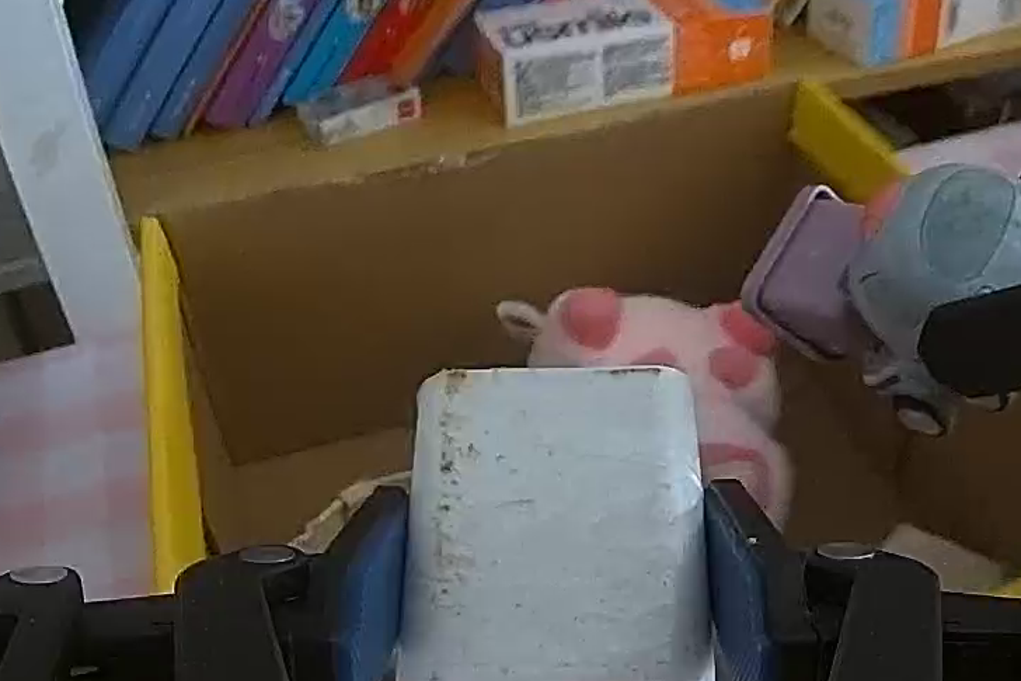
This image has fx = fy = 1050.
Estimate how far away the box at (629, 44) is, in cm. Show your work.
Real span ≈ 15.1 cm
Edges: (479, 72), (770, 19)
Span in pixels = √((770 - 479)² + (72 - 19)²) = 296 px
Depth = focal length · real span / span in pixels = 1050 · 15.1 / 296 = 53.6 cm
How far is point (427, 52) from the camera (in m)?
0.508
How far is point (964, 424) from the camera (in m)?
0.314
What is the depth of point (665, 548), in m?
0.132
